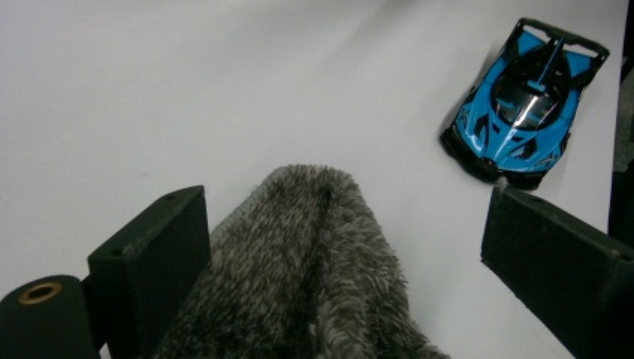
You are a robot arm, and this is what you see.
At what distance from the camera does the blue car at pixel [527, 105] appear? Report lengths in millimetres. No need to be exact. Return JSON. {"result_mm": 210}
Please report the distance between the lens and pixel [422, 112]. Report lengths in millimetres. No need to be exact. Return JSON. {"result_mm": 237}
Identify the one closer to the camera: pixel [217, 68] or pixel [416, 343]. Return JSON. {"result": "pixel [416, 343]"}
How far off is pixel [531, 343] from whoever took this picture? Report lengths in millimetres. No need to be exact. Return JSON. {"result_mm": 154}
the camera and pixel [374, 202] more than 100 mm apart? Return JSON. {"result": true}
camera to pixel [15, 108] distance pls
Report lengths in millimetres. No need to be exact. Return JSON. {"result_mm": 218}
